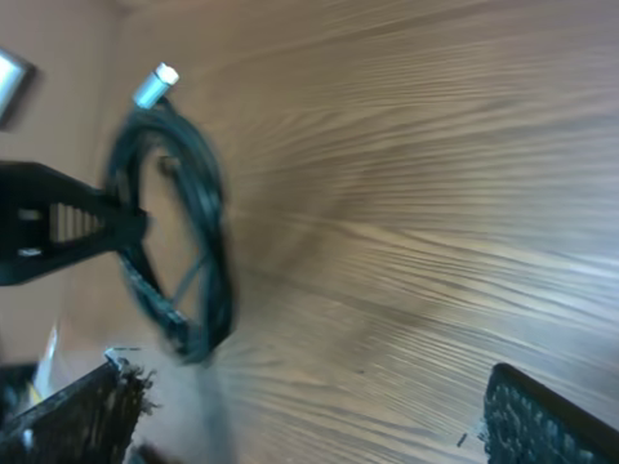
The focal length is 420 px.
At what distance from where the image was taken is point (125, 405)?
3.38 inches

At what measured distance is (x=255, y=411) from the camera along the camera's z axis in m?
0.482

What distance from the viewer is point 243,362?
1.660ft

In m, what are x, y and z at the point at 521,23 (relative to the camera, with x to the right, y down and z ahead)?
(0.177, -0.174, 0.342)

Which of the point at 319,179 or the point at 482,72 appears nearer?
the point at 482,72

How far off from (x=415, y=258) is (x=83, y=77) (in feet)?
2.738

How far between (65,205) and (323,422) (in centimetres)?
31.1

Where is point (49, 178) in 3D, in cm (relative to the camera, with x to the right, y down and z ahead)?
(-14.7, -3.0, 23.8)

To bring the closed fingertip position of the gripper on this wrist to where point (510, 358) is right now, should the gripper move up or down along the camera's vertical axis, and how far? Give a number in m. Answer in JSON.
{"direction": "down", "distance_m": 0.062}

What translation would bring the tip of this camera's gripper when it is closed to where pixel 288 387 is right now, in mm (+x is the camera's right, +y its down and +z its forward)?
(-25, 134, 359)

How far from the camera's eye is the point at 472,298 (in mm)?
339

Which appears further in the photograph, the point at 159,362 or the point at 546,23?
the point at 159,362

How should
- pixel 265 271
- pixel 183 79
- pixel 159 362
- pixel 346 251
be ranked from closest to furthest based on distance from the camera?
1. pixel 346 251
2. pixel 265 271
3. pixel 159 362
4. pixel 183 79

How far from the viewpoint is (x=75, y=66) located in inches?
34.11

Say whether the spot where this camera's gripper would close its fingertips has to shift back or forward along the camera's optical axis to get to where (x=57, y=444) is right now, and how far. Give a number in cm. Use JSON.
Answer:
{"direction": "back", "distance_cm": 3.0}

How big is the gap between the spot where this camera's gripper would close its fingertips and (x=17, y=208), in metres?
0.215

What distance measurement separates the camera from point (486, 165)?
1.133 feet

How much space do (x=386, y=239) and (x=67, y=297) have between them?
767mm

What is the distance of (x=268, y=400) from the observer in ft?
1.544

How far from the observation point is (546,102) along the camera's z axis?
0.321m

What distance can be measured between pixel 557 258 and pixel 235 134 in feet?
1.397

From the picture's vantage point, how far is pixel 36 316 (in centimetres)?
87.7

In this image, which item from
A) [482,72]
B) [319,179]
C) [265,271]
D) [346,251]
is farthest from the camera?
[265,271]

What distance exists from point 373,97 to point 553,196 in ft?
0.671

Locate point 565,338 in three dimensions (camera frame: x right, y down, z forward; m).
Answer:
(0.182, 0.076, 0.292)

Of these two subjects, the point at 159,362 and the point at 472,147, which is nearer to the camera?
the point at 472,147

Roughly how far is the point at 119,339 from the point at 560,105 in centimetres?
70.8
